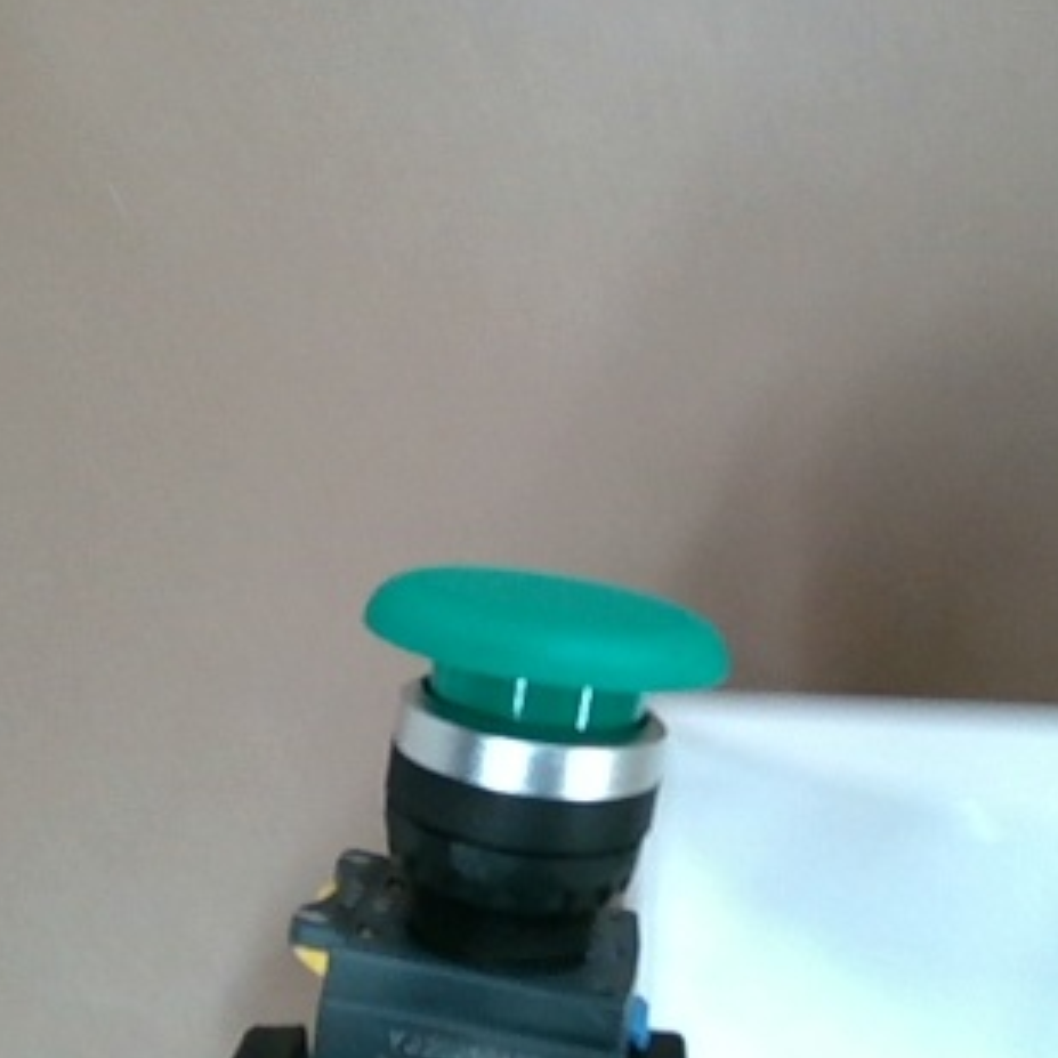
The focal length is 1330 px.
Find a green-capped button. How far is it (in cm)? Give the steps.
Pixel: (542, 655)
Endpoints: (374, 631), (720, 681)
Apparent span = √((720 − 374)² + (681 − 631)²) = 350 px
Physical span ≈ 3.8 cm
Depth = focal length × physical span ÷ apparent span = 1330 × 3.8 ÷ 350 = 14.4 cm
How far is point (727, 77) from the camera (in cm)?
32.7
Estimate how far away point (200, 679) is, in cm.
40.5
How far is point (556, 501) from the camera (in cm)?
37.1
